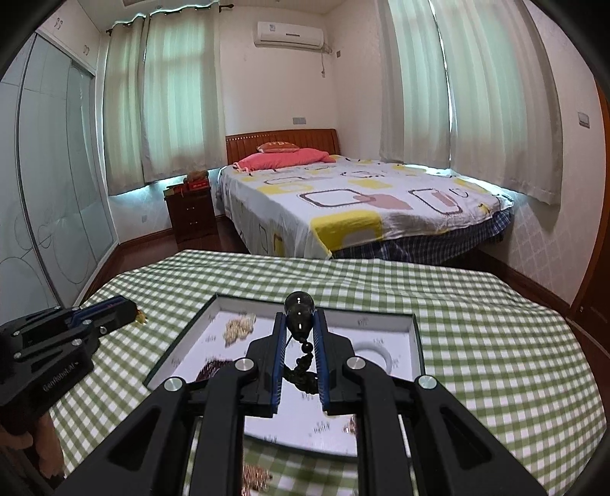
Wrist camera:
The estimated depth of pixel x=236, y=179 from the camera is 5.2 feet.
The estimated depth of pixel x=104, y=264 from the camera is 5.2 feet.
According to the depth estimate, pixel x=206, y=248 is 6.3 feet from the camera.
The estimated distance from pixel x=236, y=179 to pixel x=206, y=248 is 2.3 feet.
